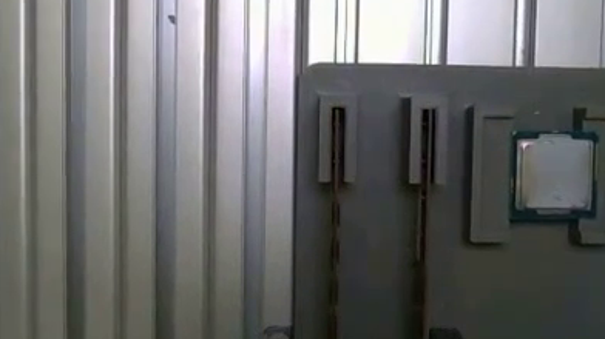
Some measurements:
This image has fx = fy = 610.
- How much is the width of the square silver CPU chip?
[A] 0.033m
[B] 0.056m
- [A] 0.033m
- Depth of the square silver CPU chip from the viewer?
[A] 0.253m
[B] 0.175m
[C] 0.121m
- [A] 0.253m
